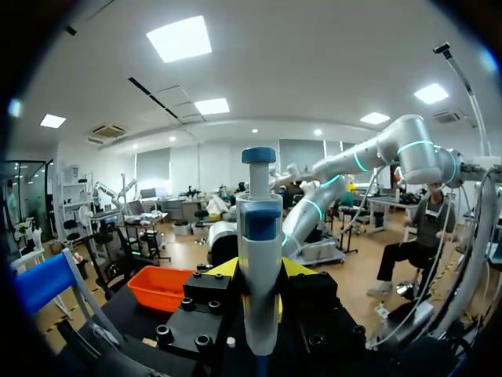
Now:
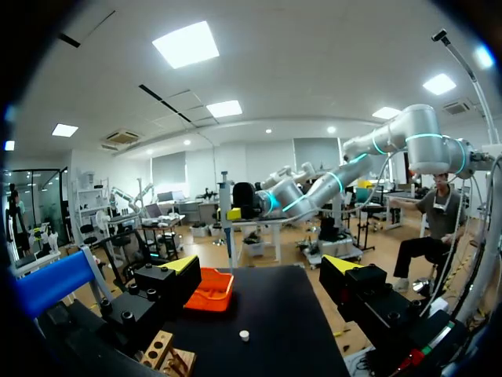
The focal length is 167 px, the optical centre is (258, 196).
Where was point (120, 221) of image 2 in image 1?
[103, 217]
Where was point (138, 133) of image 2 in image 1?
[124, 128]
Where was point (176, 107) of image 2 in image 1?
[163, 103]
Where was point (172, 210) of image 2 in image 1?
[155, 208]
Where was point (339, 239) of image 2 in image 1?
[322, 242]
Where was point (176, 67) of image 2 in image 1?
[167, 61]
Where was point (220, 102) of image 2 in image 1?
[207, 99]
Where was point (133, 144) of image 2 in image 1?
[119, 139]
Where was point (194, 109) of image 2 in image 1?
[182, 105]
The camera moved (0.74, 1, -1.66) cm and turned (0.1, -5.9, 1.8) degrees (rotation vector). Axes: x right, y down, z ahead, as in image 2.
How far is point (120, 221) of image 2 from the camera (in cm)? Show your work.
Same point in image 1: (103, 217)
Lens distortion: too large to triangulate
Depth by eye ≈ 226.2 cm
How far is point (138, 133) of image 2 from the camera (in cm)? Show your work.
Same point in image 1: (124, 128)
Lens distortion: too large to triangulate
Depth by eye ≈ 299.7 cm
